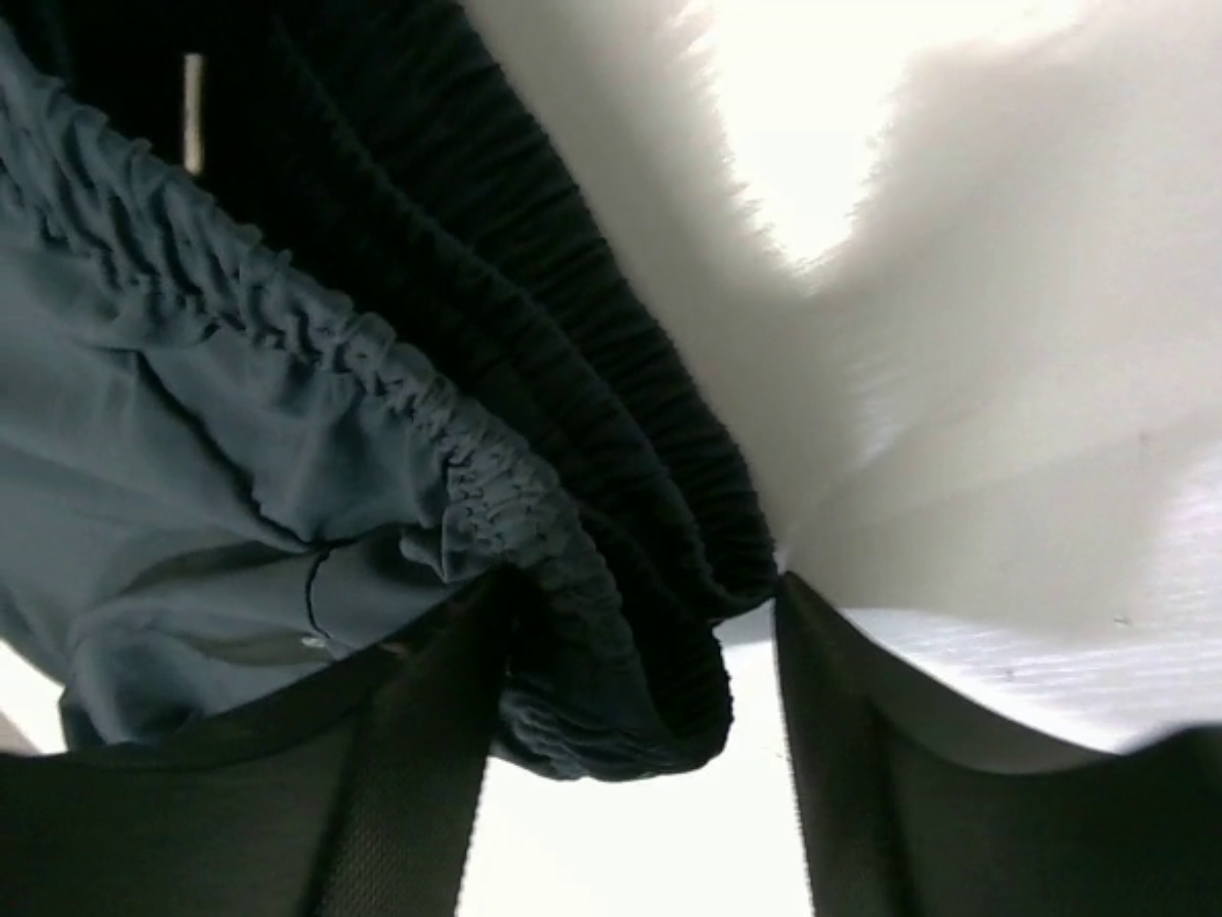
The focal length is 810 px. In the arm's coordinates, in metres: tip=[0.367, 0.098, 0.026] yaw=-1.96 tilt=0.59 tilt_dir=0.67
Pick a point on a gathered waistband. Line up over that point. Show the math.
Gathered waistband: at (615, 656)
Going straight down, the gripper lands at: (641, 587)
Gap right in the picture ≈ 0.005 m, after correcting for the viewing angle (in raw pixels, the point is left of the landing spot)
Gap up in the picture ≈ 0.000 m
Picture right, in the arm's axes = (cos(yaw), sin(yaw)) = (cos(-1.96), sin(-1.96)) = (-0.379, -0.925)
Picture up, in the arm's axes = (-sin(yaw), cos(yaw)) = (0.925, -0.379)
Move = gap right × picture right + gap up × picture up = 0.005 × (-0.379, -0.925) + 0.000 × (0.925, -0.379) = (-0.002, -0.005) m
Target = tip + move = (0.367, 0.098) + (-0.002, -0.005) = (0.365, 0.093) m
Distance to move = √((-0.002)² + (-0.005)²) = 0.005 m
Lined up before the move (within 0.02 m)? 0.005 < 0.02, so yes
